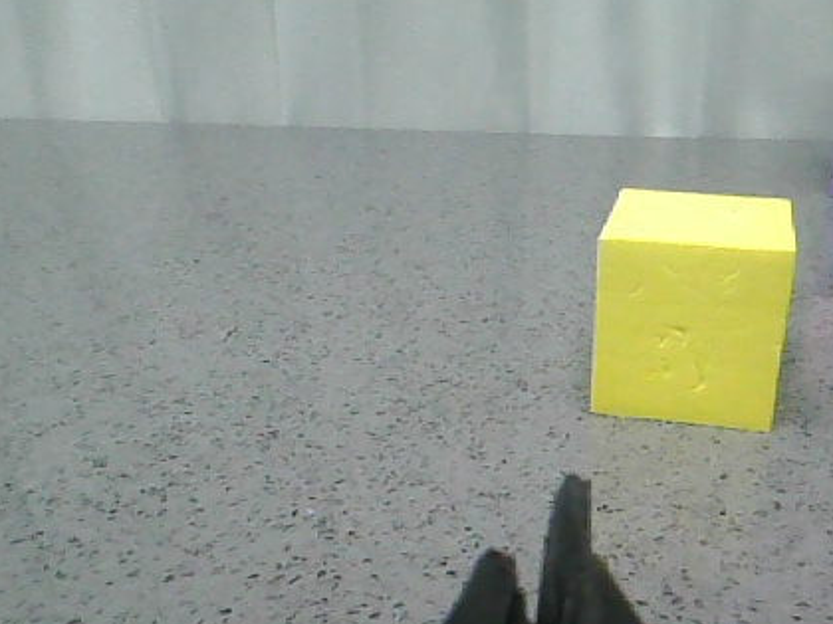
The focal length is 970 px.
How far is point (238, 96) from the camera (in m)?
0.726
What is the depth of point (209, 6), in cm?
70.0
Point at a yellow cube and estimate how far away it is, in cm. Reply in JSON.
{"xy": [697, 268], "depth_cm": 29.7}
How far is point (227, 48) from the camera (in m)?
0.712
